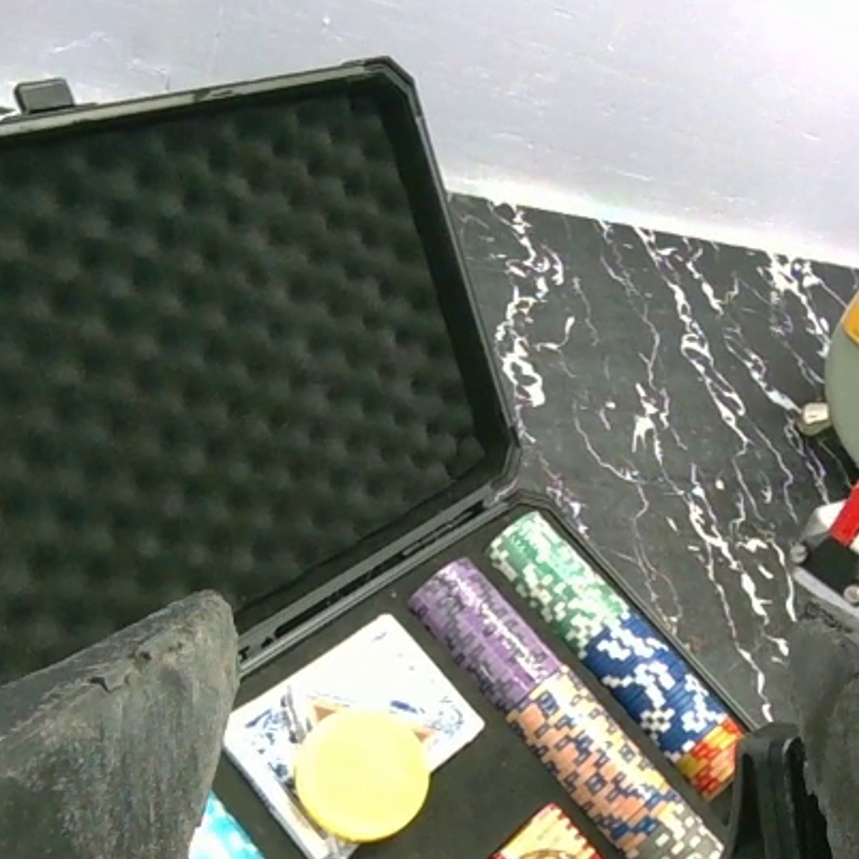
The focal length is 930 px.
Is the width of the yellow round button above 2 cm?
Yep
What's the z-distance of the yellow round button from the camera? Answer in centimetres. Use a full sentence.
The distance between the lens and the yellow round button is 35 cm.
